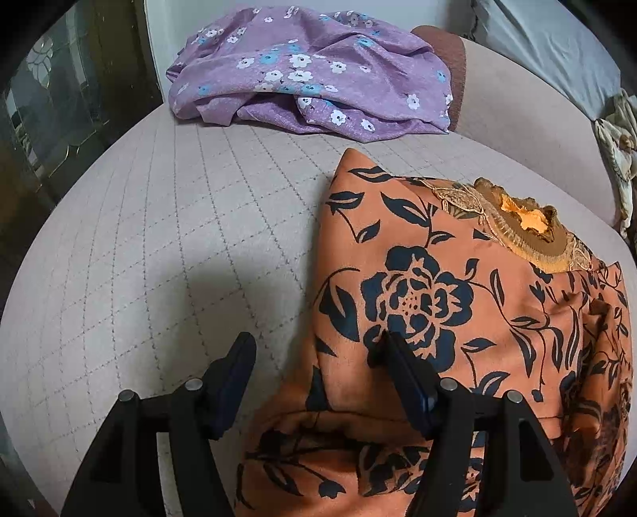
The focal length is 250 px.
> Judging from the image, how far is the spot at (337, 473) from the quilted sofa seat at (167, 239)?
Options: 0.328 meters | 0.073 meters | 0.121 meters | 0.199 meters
0.199 meters
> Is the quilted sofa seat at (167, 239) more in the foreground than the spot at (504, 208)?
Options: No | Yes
Yes
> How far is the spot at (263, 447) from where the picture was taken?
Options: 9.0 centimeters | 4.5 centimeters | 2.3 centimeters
9.0 centimeters
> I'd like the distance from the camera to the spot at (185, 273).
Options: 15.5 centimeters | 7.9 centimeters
15.5 centimeters
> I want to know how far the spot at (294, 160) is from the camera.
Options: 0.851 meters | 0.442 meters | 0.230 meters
0.230 meters
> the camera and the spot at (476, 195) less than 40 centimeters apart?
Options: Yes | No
Yes
